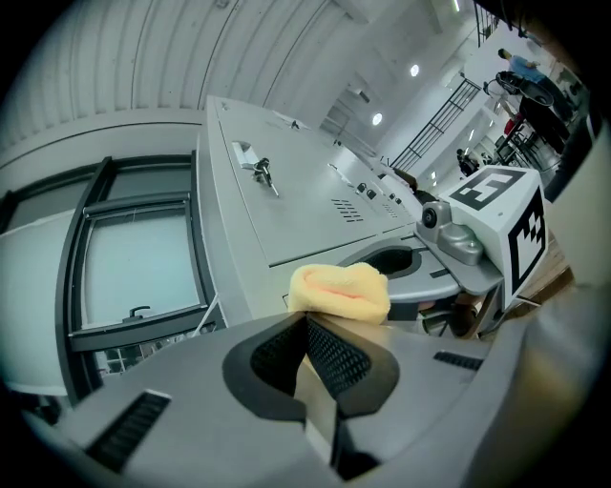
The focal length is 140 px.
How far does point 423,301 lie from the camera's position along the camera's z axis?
2.97 inches

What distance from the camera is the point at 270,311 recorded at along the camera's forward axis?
0.113 metres

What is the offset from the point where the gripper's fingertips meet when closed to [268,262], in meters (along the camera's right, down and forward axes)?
(-0.043, -0.033, 0.029)

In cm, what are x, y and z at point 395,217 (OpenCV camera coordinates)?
(33.2, -8.7, 46.9)

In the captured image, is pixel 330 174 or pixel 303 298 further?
pixel 330 174

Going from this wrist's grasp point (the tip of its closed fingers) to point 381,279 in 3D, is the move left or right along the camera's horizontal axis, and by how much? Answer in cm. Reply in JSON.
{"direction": "right", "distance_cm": 4.0}

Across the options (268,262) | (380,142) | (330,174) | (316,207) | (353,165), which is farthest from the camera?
(380,142)

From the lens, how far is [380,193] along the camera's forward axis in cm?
57.0

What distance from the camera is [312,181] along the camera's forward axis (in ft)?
0.961

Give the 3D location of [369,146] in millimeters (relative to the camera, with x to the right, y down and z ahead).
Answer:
(2847, -4147, 5273)

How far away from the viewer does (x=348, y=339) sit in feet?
0.222

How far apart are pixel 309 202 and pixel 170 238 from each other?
1144mm

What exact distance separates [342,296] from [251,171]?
0.222 meters

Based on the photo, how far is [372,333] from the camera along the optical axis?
70 mm

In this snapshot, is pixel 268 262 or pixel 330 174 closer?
pixel 268 262

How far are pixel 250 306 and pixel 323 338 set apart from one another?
0.062 m

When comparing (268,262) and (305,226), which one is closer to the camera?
(268,262)

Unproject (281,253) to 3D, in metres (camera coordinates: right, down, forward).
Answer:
(-0.025, 0.012, 0.152)

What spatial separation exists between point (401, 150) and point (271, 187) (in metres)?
6.968

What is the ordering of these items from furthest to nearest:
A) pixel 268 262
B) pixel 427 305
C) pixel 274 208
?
pixel 274 208, pixel 268 262, pixel 427 305

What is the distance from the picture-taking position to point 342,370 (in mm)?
66

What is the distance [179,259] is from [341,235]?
1.076 m

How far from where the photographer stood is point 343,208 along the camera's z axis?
28.8cm

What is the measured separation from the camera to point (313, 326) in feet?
0.303

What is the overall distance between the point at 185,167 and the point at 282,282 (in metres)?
1.987

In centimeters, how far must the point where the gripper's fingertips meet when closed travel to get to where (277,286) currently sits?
4.0

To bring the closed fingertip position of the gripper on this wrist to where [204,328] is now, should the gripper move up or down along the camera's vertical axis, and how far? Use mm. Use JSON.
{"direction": "down", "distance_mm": 401}
